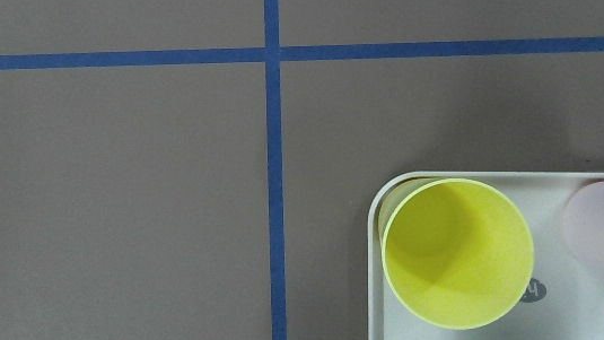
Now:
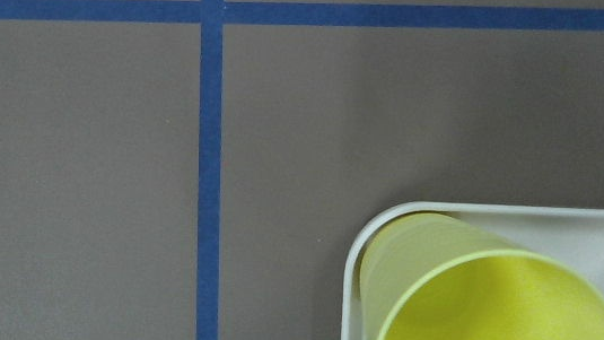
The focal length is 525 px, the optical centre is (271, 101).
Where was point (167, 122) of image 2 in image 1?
[245, 127]
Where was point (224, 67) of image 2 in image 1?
[281, 89]
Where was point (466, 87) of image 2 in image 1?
[443, 94]
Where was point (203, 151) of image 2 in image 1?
[270, 145]
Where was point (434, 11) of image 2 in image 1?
[417, 46]
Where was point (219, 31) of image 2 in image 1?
[277, 66]
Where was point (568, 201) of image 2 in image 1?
[519, 168]
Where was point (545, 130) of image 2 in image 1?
[499, 120]
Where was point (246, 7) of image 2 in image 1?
[293, 50]
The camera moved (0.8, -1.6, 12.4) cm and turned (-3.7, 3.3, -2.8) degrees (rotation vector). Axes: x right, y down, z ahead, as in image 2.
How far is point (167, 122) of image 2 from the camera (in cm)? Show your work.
Match in image 1: (245, 127)
Lens distortion: small
With the camera's turn undone = (245, 127) rotated by (3.7, -3.3, 2.8) degrees = (214, 91)
Parallax in x = 214 − 167 = 47 px
Pixels from centre = 214 − 271 = -57 px
Depth = (focal length × move right − pixels from centre × move ahead) / parallax = (525 × 0.8 − (-57) × 12.4) / 47 = (420 − (-706.8)) / 47 = 1126.8 / 47 = 24.0 cm
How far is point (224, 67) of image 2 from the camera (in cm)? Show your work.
Match in image 1: (281, 89)
Lens distortion: small
With the camera's turn undone = (281, 89) rotated by (3.7, -3.3, 2.8) degrees = (252, 55)
Parallax in x = 252 − 224 = 28 px
Pixels from centre = 252 − 271 = -19 px
Depth = (focal length × move right − pixels from centre × move ahead) / parallax = (525 × 0.8 − (-19) × 12.4) / 28 = (420 − (-235.6)) / 28 = 655.6 / 28 = 23.4 cm
